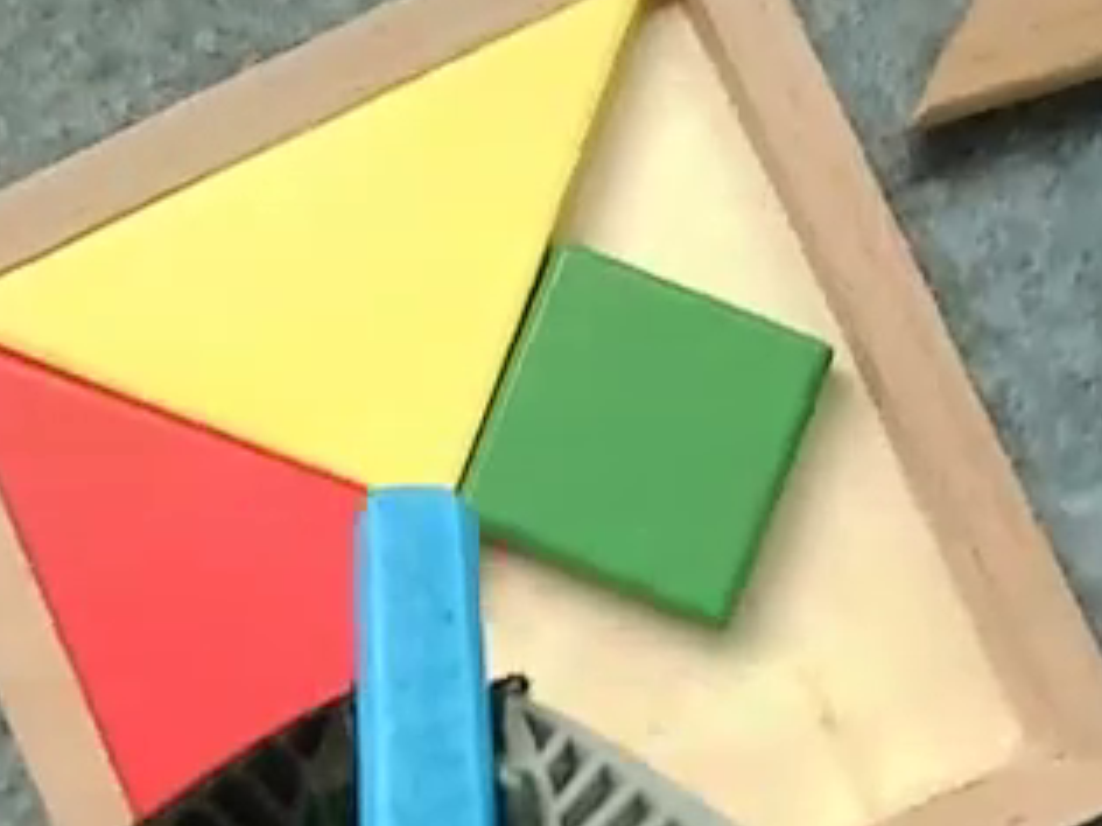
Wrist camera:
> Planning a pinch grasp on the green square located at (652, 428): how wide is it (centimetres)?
I'd say 3.5 centimetres.
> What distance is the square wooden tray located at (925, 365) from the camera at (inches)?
It's about 7.3 inches away.
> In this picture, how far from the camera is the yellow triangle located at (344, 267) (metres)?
That's 0.190 metres.
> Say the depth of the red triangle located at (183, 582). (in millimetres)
189 millimetres or so.
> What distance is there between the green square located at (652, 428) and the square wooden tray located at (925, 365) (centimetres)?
It comes to 3.3 centimetres.
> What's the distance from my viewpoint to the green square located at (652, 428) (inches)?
The depth is 7.3 inches.
